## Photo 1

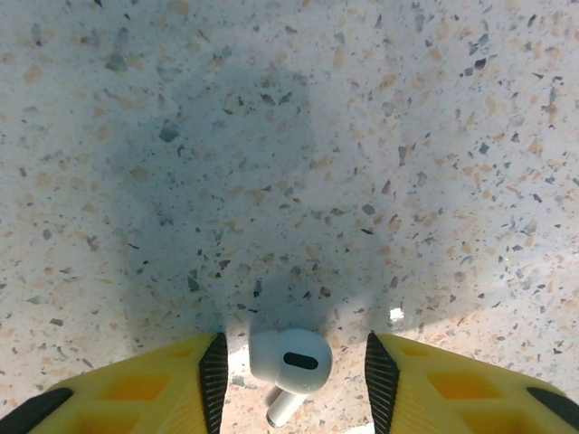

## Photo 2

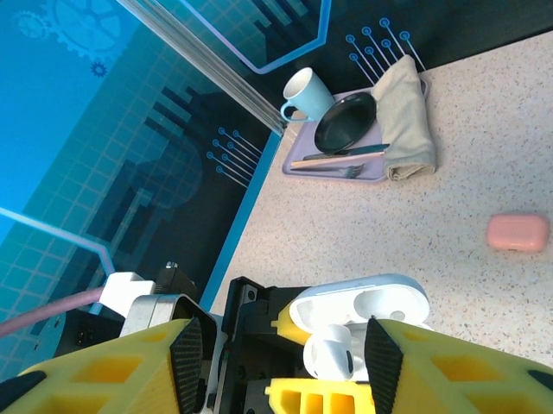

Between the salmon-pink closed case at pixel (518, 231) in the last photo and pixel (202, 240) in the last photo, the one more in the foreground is the salmon-pink closed case at pixel (518, 231) in the last photo.
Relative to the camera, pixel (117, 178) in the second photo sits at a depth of twenty-eight inches.
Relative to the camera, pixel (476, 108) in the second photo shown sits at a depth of twenty inches.
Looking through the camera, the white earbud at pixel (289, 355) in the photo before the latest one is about three inches away.
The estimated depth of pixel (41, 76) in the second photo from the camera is twenty-five inches.
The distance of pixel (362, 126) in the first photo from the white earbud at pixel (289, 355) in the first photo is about two inches.
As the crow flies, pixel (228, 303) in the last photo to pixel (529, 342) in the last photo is thirteen inches.
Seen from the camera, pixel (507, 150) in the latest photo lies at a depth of eighteen inches.
